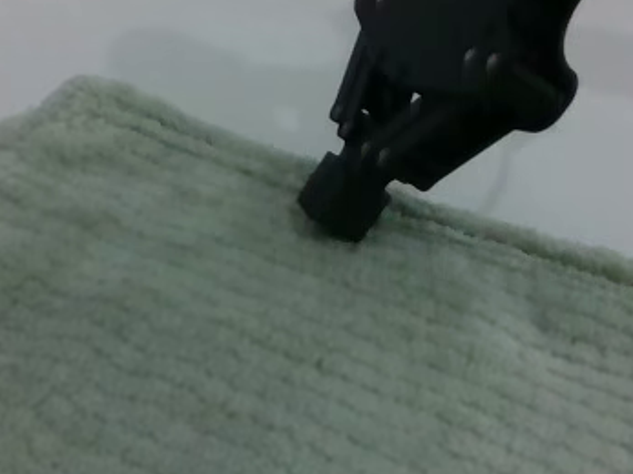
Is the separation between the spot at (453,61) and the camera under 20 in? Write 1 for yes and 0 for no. 1
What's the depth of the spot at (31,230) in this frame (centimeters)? Its depth is about 32.6 cm.
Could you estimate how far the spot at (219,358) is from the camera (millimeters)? Close to 293 mm.
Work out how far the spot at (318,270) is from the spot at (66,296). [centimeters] That's roughly 7.6 cm.
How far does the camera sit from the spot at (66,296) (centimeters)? 30.4 cm from the camera.
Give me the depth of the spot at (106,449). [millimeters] Its depth is about 259 mm.
